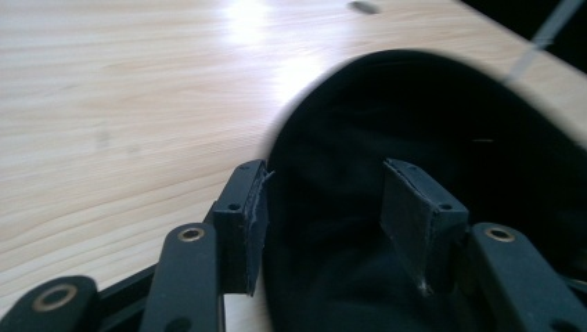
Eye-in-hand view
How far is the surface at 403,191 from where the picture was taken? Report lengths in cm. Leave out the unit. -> 8.2
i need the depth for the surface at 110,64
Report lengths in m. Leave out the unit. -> 0.285
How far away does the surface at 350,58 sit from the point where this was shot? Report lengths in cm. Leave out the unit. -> 37.1
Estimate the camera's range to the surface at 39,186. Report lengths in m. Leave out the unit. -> 0.192
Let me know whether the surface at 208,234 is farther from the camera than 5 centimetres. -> yep
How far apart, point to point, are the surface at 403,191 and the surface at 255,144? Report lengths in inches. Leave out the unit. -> 7.0
